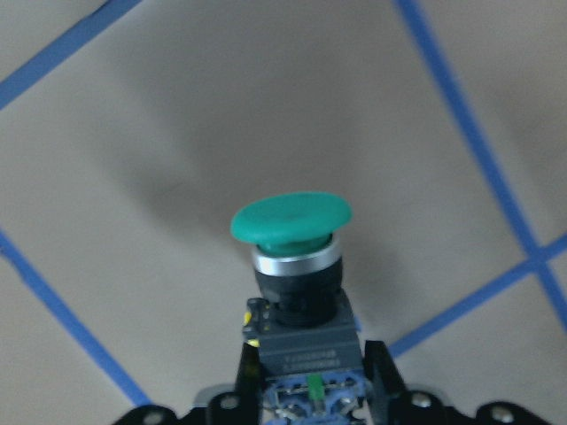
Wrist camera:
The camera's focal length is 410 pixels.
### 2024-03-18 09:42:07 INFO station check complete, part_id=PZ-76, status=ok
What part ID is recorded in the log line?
PZ-76

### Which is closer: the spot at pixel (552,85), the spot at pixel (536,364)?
The spot at pixel (552,85) is the nearer one.

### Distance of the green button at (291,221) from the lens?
The green button at (291,221) sits about 143 millimetres away.

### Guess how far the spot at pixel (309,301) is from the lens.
Roughly 146 millimetres.

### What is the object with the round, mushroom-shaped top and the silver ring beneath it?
It is a green push button with a dark body, like those used on control panels.

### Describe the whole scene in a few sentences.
A gripper at the bottom of the view holds a push button with a wide green cap, a silver collar and a dark body. Behind it is a blurry, pale grey-beige surface crossed by blue lines that form a grid. Soft shadows fall across the surface.

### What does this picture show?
It shows a green mushroom-style push button held in a gripper above a pale surface marked with blue lines.

